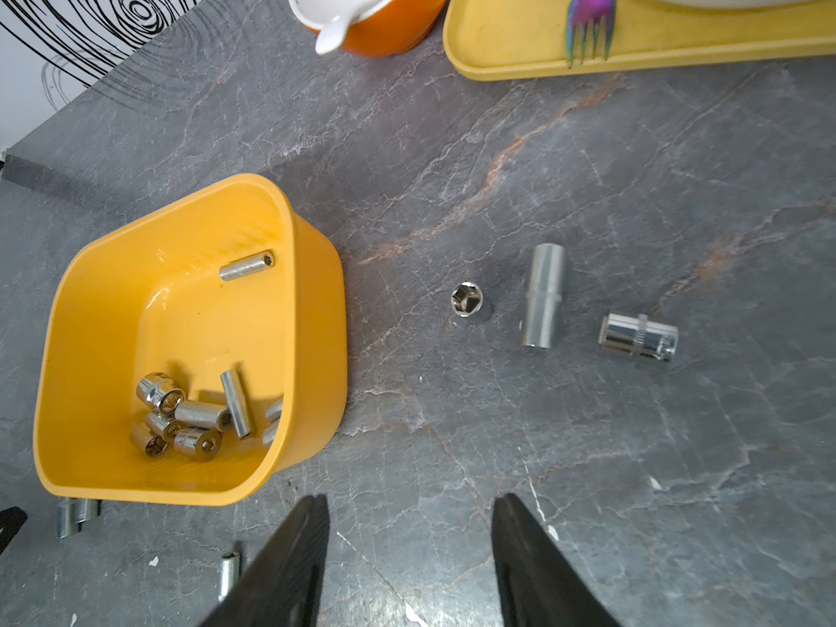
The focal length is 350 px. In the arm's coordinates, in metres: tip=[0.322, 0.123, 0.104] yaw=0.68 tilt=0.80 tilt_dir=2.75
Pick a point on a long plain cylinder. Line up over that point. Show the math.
Long plain cylinder: pixel (235, 395)
Going straight down, the gripper lands at: (493, 458)
Error right in the image ≈ -0.176 m
Error up in the image ≈ 0.029 m
Image right, in the arm's axes = (cos(yaw), sin(yaw)) = (cos(0.68), sin(0.68)) = (0.778, 0.629)
Image up, in the arm's axes = (-sin(yaw), cos(yaw)) = (-0.629, 0.778)
Move = error right * image right + error up * image up = -0.176 * (0.778, 0.629) + 0.029 * (-0.629, 0.778) = (-0.155, -0.088) m
New position = tip + move = (0.322, 0.123) + (-0.155, -0.088) = (0.167, 0.035) m
Distance to move = sqrt((-0.155)^2 + (-0.088)^2) = 0.178 m
Already lined up (within 0.02 m)? 0.178 >= 0.02, so no
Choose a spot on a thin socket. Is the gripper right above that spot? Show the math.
Thin socket: pixel (545, 279)
Going straight down, the gripper lands at: (493, 458)
Error right in the image ≈ 0.033 m
Error up in the image ≈ 0.080 m
Image right, in the arm's axes = (cos(yaw), sin(yaw)) = (cos(0.68), sin(0.68)) = (0.778, 0.629)
Image up, in the arm's axes = (-sin(yaw), cos(yaw)) = (-0.629, 0.778)
Move = error right * image right + error up * image up = 0.033 * (0.778, 0.629) + 0.080 * (-0.629, 0.778) = (-0.025, 0.083) m
New position = tip + move = (0.322, 0.123) + (-0.025, 0.083) = (0.297, 0.206) m
Distance to move = sqrt((-0.025)^2 + 0.083^2) = 0.087 m
Lined up (within 0.02 m)? 0.087 >= 0.02, so no
